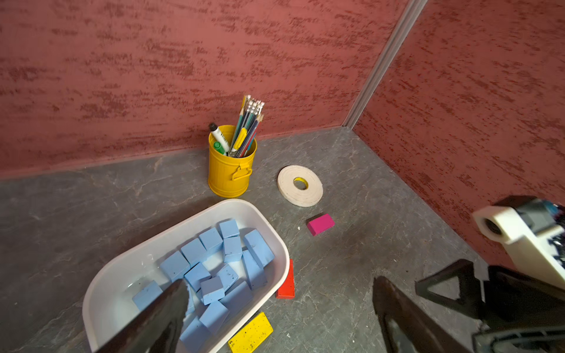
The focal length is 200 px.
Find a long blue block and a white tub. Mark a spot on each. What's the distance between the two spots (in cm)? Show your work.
Long blue block: at (214, 315), depth ≈ 27.8 cm
White tub: at (109, 306), depth ≈ 26.1 cm
Gap across the image ≈ 13.6 cm
Depth gap = 27.8 - 26.1 = 1.7 cm
Distance = √(gap across the image² + depth gap²) = √(13.6² + 1.7²) = 13.7 cm
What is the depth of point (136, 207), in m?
0.370
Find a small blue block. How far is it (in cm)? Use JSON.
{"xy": [144, 298], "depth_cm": 26.5}
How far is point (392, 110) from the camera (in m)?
0.696
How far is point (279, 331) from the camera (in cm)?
31.1
